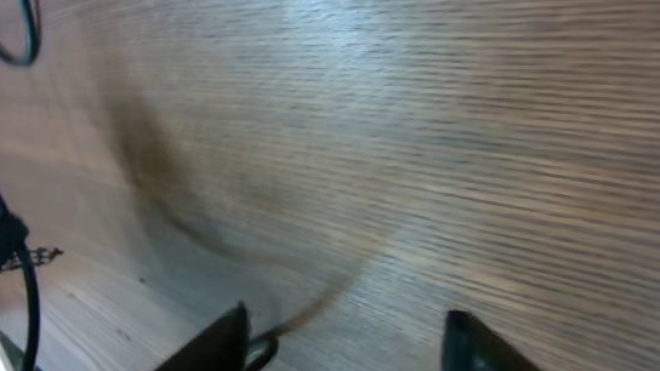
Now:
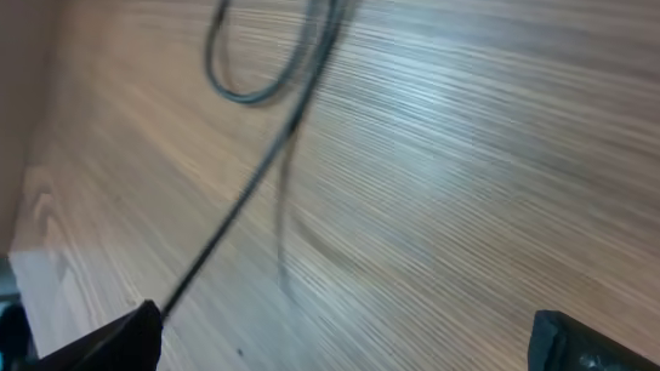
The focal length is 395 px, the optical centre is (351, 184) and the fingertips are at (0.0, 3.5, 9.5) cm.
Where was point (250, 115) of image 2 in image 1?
[35, 71]
